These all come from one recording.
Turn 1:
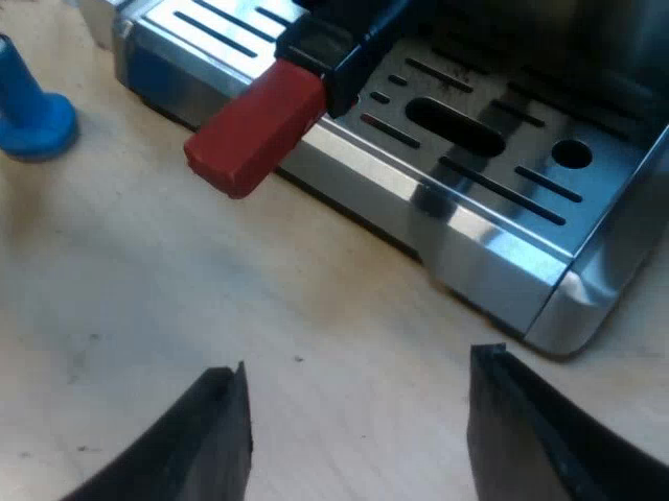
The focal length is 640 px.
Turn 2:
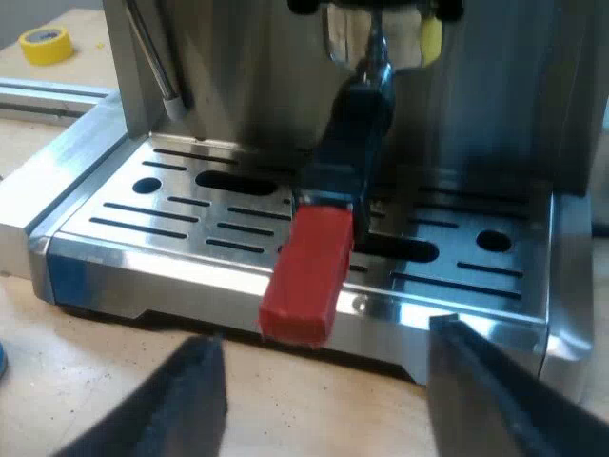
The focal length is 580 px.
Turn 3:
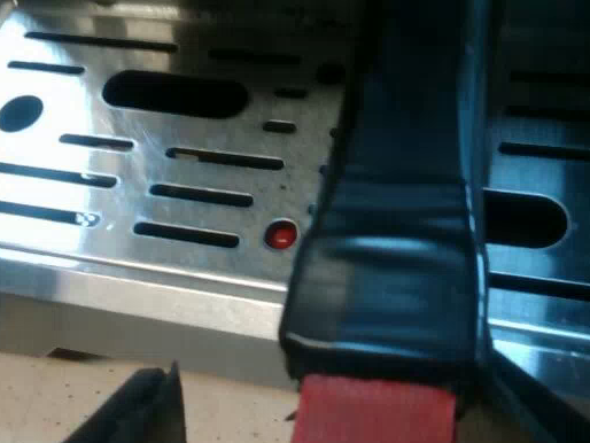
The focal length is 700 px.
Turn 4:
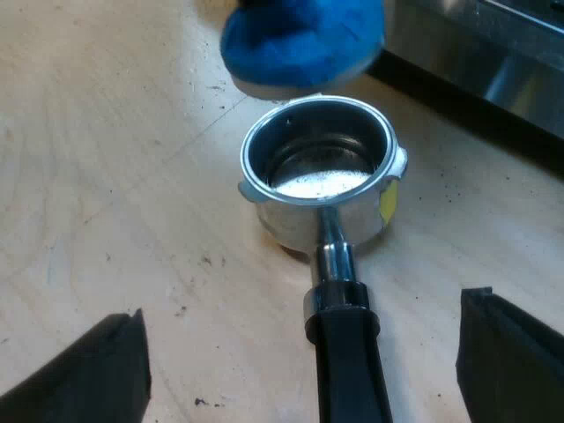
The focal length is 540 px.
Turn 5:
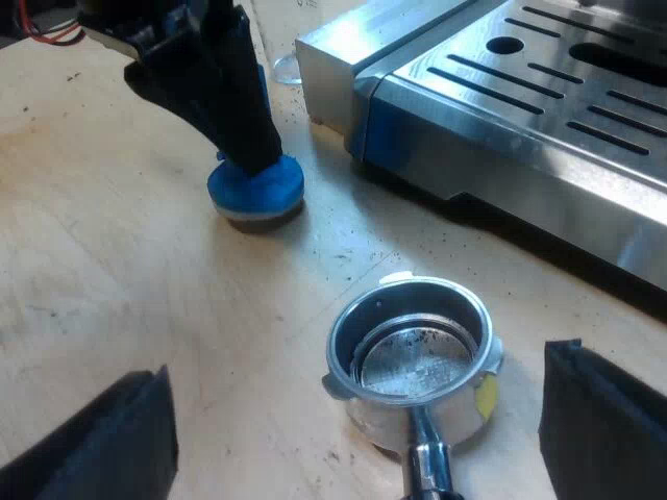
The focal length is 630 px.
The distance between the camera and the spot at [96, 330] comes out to 0.300 metres.
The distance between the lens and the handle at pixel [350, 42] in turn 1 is 0.210 metres.
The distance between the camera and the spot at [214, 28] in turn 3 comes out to 0.274 metres.
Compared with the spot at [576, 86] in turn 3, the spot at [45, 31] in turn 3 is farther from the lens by 0.052 metres.
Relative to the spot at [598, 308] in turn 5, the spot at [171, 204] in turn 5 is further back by 0.084 metres.
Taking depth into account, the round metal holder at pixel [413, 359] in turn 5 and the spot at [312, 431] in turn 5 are 0.049 metres apart.
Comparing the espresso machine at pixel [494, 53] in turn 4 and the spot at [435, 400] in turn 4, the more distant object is the espresso machine at pixel [494, 53] in turn 4.
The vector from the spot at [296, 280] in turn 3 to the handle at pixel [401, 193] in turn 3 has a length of 0.020 metres.
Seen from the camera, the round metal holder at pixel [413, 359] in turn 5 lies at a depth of 0.246 metres.
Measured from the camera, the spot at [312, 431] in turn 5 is 0.250 metres away.
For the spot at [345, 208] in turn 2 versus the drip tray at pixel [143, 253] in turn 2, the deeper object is the drip tray at pixel [143, 253] in turn 2.
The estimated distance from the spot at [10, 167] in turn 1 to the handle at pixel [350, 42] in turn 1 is 0.281 metres.
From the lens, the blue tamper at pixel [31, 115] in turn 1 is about 0.383 metres away.
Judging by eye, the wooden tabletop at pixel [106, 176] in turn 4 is 0.253 metres from the camera.
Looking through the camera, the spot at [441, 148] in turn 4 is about 0.256 metres away.
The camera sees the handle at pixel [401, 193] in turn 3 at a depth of 0.100 metres.
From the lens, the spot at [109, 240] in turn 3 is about 0.229 metres away.
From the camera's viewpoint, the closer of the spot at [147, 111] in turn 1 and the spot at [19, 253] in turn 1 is the spot at [19, 253] in turn 1.
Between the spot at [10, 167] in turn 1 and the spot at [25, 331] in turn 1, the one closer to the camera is the spot at [25, 331] in turn 1.
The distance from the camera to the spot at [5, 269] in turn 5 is 0.337 metres.
